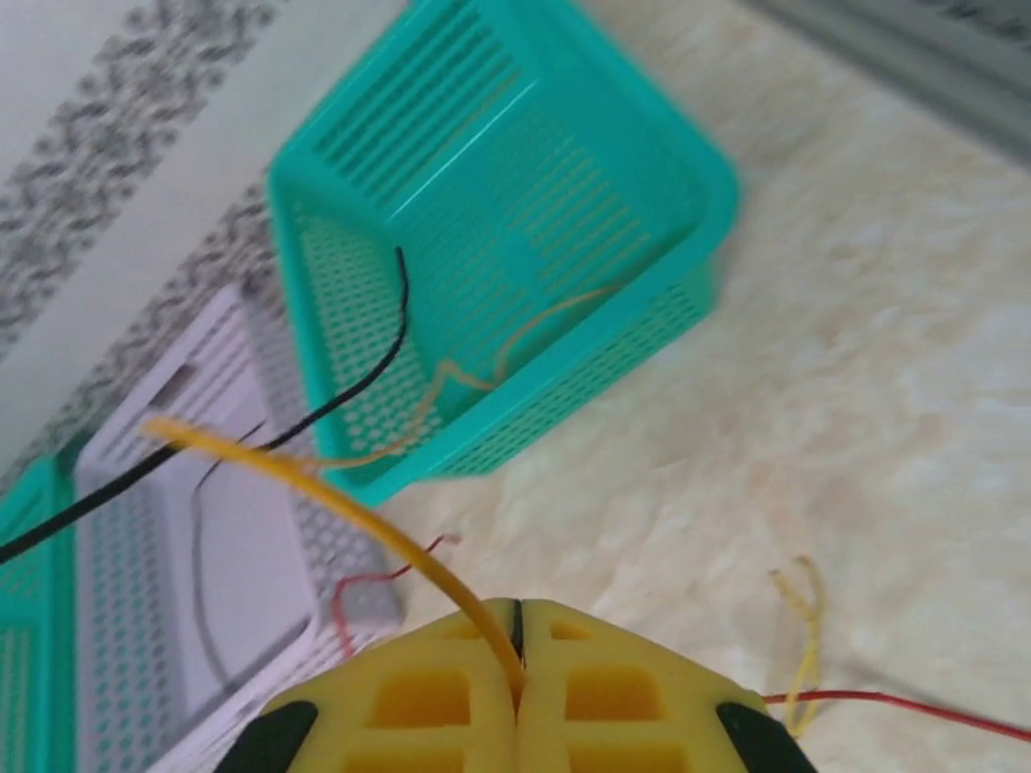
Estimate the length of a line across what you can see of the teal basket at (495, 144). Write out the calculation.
Real span ≈ 25.9 cm
Edge pixels: (299, 349), (656, 88)
Span in the image = √((656 - 299)² + (349 - 88)²) = 442 px
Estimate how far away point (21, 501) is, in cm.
61.7
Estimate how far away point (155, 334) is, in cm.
60.3
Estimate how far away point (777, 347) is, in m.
0.34
